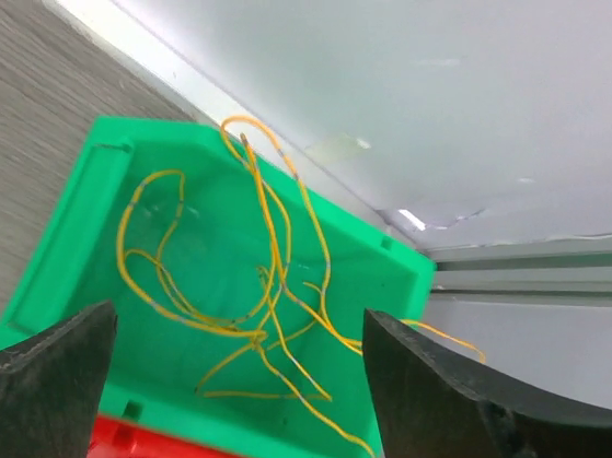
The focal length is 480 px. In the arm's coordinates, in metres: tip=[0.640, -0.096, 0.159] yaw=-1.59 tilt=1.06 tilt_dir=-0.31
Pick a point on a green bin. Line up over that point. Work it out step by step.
Green bin: pixel (206, 273)
Spot straight below the gripper: (137, 315)
Offset right in the image ~ 0.039 m
Offset up in the image ~ 0.024 m
Image right, in the arm's axes = (cos(yaw), sin(yaw)) = (cos(-1.59), sin(-1.59)) = (-0.019, -1.000)
Image up, in the arm's axes = (-sin(yaw), cos(yaw)) = (1.000, -0.019)
Move = offset right * image right + offset up * image up = 0.039 * (-0.019, -1.000) + 0.024 * (1.000, -0.019) = (0.023, -0.039) m
New position = tip + move = (0.640, -0.096) + (0.023, -0.039) = (0.663, -0.135) m
Length of the move = sqrt(0.023**2 + (-0.039)**2) = 0.045 m
Lined up already (within 0.02 m)? 0.045 >= 0.02, so no
